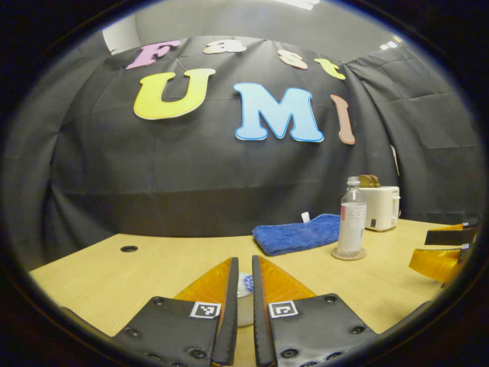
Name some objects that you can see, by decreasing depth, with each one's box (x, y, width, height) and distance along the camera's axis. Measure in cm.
- brown letter I: [331, 94, 25, 51], 66.8 cm
- blue letter M: [233, 83, 90, 59], 60.0 cm
- yellow letter U: [134, 68, 81, 52], 50.7 cm
- blue towel: [252, 214, 88, 42], 48.3 cm
- clear glass bottle: [336, 176, 31, 81], 30.0 cm

